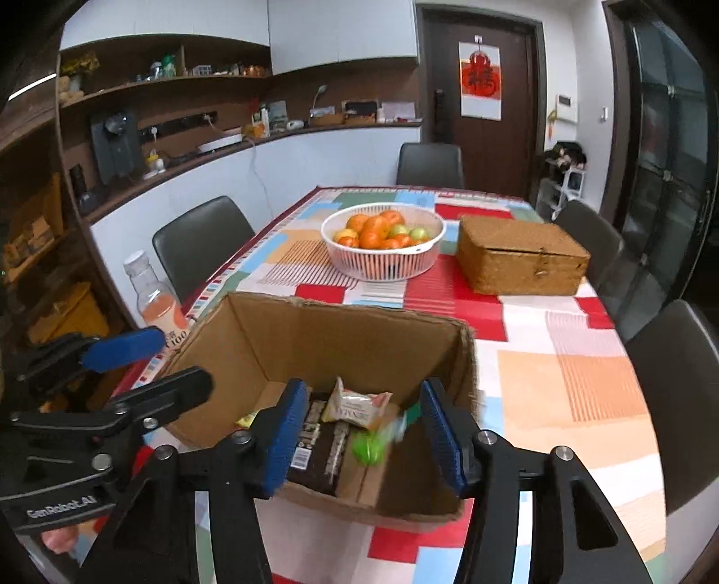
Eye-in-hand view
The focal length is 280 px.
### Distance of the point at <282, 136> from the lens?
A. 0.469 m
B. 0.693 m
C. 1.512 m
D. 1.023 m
C

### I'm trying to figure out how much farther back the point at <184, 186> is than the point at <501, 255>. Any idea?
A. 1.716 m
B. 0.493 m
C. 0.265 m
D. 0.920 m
B

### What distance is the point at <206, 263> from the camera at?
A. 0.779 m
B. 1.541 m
A

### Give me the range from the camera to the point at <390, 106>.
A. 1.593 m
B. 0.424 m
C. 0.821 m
A

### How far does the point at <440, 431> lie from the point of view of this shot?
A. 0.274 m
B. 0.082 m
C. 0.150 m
B

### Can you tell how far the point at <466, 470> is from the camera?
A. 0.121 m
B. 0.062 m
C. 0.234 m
B

